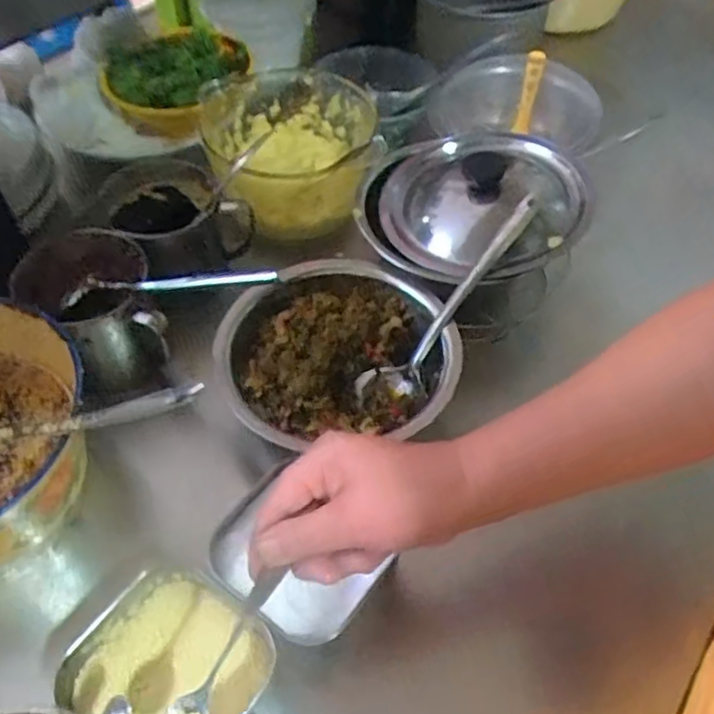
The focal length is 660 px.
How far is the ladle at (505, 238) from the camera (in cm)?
54.9
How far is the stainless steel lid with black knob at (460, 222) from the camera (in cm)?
60.8
